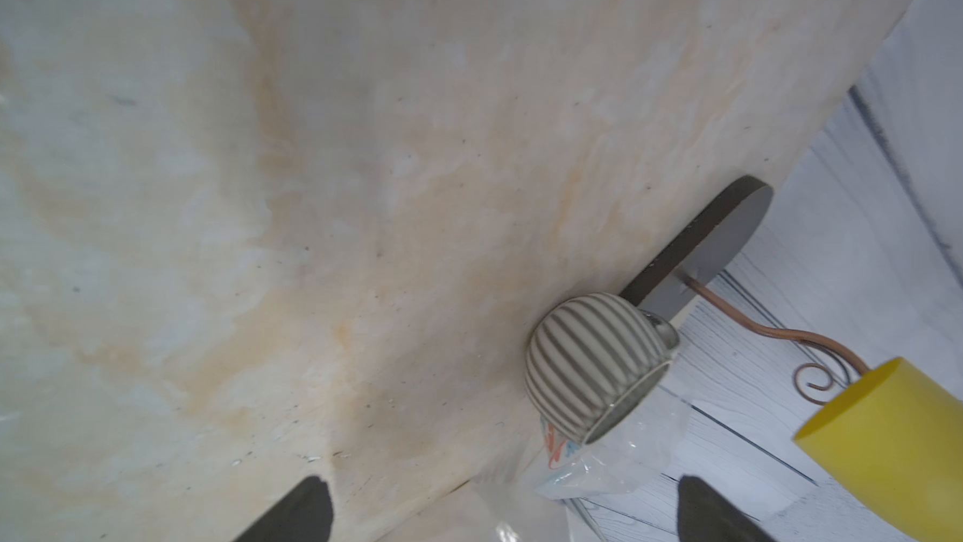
| forward distance from the fingertips along the gripper's pointing direction to the striped mug | 0.127 m |
| the striped mug offset from gripper (L/R) | right by 0.071 m |
